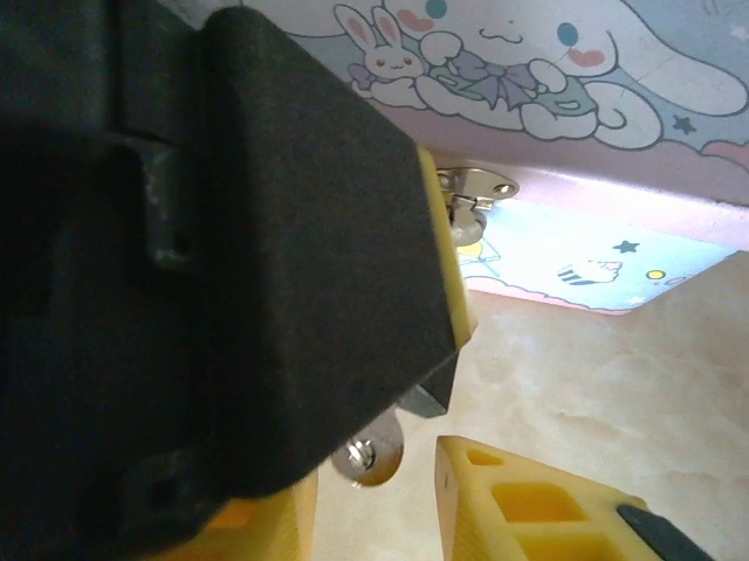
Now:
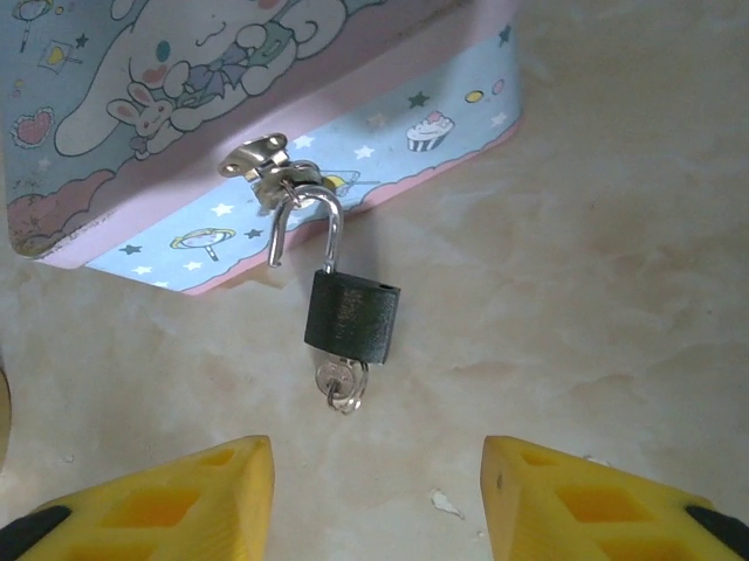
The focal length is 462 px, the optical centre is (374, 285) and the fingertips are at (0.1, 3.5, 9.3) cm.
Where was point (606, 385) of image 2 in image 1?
[697, 480]
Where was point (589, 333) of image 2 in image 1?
[690, 427]
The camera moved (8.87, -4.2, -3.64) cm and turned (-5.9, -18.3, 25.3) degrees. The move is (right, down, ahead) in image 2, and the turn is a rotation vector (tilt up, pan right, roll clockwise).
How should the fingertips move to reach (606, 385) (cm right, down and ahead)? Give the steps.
Same point in image 1: (697, 480)
Lens distortion: small
Without the rotation = (697, 480) rotated by (5.9, 18.3, -25.3) degrees = (1047, 242)
Shift in x = 1047 − 606 = 441 px
Pixels from centre = 1047 − 374 = 673 px
Depth = (focal length × move right − pixels from centre × move ahead) ÷ shift = (462 × 8.87 − 673 × (-3.64)) ÷ 441 = (4097.94 − (-2449.72)) ÷ 441 = 6547.66 ÷ 441 = 14.8 cm
Right of the camera = (x − centre x) × depth ÷ focal length = (606 − 374) × 14.8 ÷ 462 = 7.4 cm
Down from the camera = (y − centre y) × depth ÷ focal length = (385 − 285) × 14.8 ÷ 462 = 3.2 cm
From the fingertips = (right, down, depth) − fingertips = (7.4, 3.2, 14.8) − (0.1, 3.5, 9.3) = (7.3, -0.3, 5.5) cm
Between the fingers? no
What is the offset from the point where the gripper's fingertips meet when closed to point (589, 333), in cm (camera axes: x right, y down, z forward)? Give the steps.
Same point in image 1: (690, 427)
Lens distortion: small
Without the rotation = (690, 427) rotated by (5.9, 18.3, -25.3) degrees = (1006, 180)
Shift in x = 1006 − 589 = 417 px
Pixels from centre = 1006 − 374 = 632 px
Depth = (focal length × move right − pixels from centre × move ahead) ÷ shift = (462 × 8.87 − 632 × (-3.64)) ÷ 417 = (4097.94 − (-2300.48)) ÷ 417 = 6398.42 ÷ 417 = 15.3 cm
Right of the camera = (x − centre x) × depth ÷ focal length = (589 − 374) × 15.3 ÷ 462 = 7.1 cm
Down from the camera = (y − centre y) × depth ÷ focal length = (333 − 285) × 15.3 ÷ 462 = 1.6 cm
From the fingertips = (right, down, depth) − fingertips = (7.1, 1.6, 15.3) − (0.1, 3.5, 9.3) = (7.0, -1.9, 6.0) cm
Between the fingers? no
